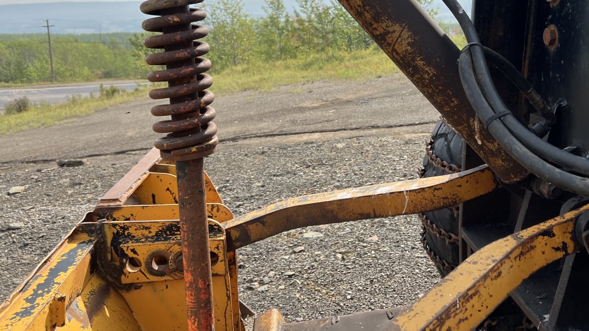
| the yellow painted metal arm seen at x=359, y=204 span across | 5.7 cm. |
